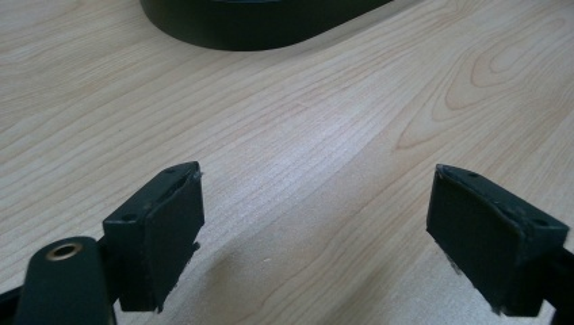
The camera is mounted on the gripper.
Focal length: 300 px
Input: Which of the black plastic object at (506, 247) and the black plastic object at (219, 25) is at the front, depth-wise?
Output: the black plastic object at (506, 247)
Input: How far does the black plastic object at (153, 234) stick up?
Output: 43mm
